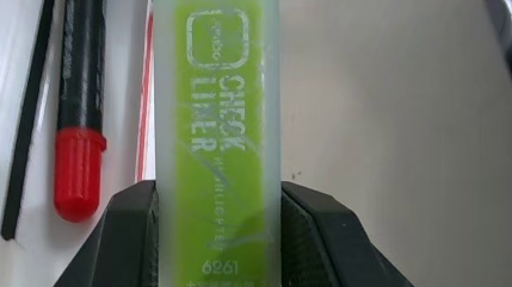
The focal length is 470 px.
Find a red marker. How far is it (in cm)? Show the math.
Pixel: (80, 142)
Endpoints: (60, 85), (102, 87)
Apparent size = sqrt((102 - 60)^2 + (87 - 85)^2) = 42 px
Actual size: about 1.6 cm
Distance from the camera = focal length * actual size / apparent size = 470 * 1.6 / 42 = 17.9 cm
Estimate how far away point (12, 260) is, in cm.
16.3
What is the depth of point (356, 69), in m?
0.20
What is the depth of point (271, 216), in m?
0.09
